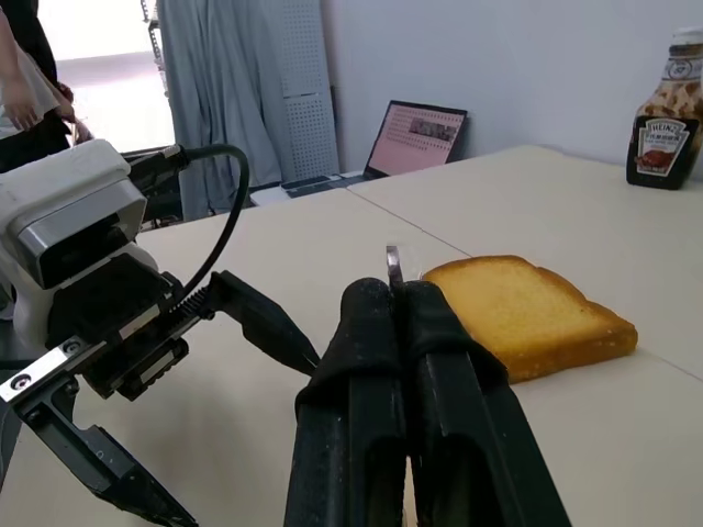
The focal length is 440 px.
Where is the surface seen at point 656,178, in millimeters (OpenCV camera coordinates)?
(394, -110, 545)

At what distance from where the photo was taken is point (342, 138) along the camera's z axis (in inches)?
58.93

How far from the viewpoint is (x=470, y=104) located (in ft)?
2.98

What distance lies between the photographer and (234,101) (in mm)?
1245

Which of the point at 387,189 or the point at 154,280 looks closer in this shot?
the point at 154,280

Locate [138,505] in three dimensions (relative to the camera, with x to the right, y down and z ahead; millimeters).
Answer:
(-69, 81, 145)

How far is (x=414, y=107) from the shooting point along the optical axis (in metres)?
1.07

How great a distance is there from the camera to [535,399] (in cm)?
25.8

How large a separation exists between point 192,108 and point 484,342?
1.20 m

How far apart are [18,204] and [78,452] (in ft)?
0.28

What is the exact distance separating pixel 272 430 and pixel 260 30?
1.28m

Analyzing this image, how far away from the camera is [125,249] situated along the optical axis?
18.4 centimetres

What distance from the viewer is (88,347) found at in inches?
6.45

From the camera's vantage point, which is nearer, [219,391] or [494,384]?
[494,384]

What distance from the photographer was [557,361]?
0.28m

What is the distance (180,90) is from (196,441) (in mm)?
1196

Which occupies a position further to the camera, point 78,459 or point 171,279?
point 171,279

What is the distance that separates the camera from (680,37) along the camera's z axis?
481mm

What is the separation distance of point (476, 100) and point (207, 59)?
76.7 cm

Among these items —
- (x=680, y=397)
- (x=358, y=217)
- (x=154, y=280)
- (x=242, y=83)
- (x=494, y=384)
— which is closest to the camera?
(x=494, y=384)

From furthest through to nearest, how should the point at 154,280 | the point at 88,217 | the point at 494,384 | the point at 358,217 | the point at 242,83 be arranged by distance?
1. the point at 242,83
2. the point at 358,217
3. the point at 154,280
4. the point at 88,217
5. the point at 494,384

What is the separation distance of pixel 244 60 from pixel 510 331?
121.8 cm

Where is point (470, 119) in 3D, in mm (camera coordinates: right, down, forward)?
(266, -310, 919)
